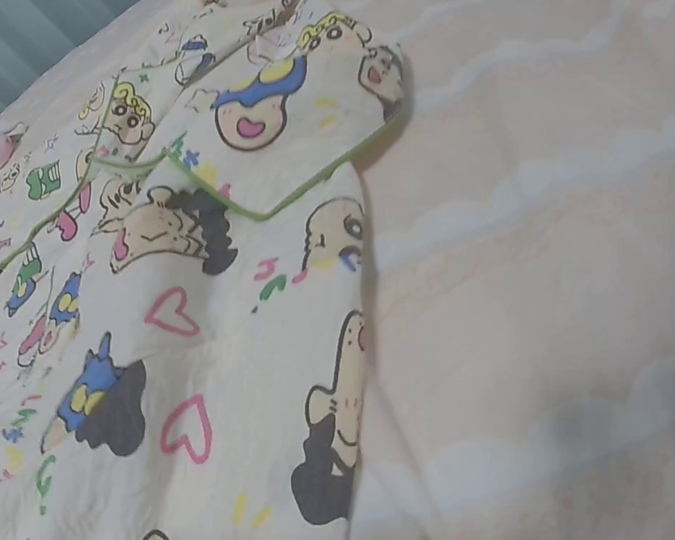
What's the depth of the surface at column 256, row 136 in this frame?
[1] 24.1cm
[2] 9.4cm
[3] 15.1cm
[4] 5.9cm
[3]
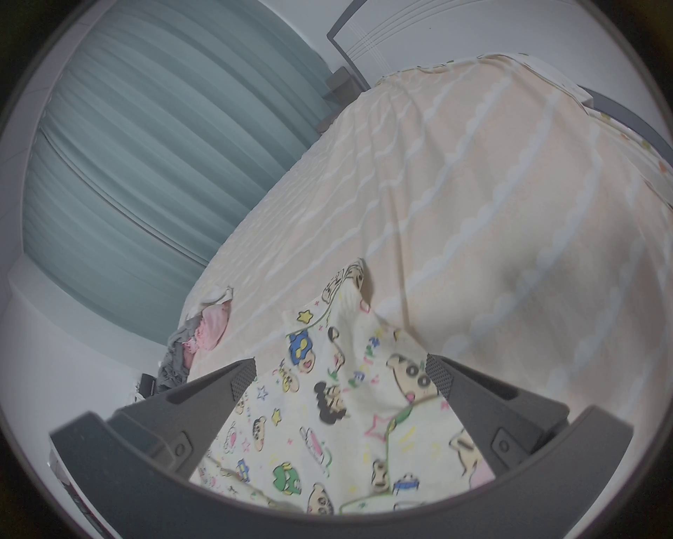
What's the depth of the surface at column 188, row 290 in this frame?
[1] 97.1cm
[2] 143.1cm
[2]
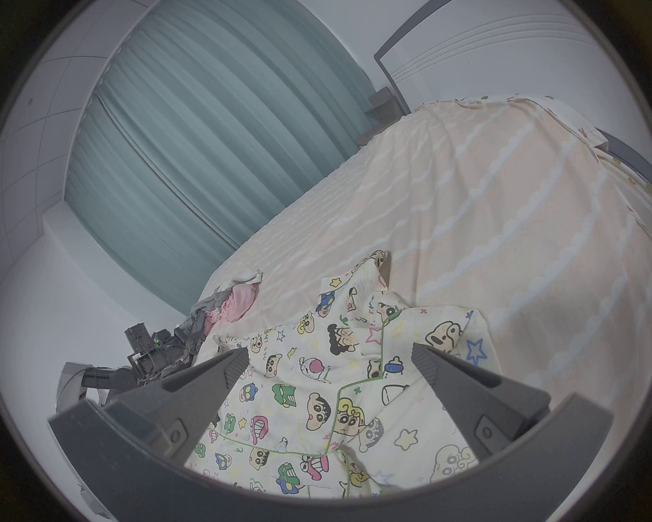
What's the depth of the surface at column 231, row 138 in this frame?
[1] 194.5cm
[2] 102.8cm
[2]
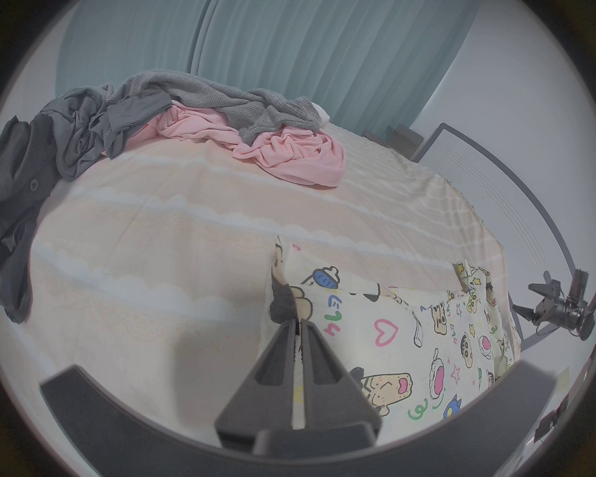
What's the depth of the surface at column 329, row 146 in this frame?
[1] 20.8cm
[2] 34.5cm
[1]
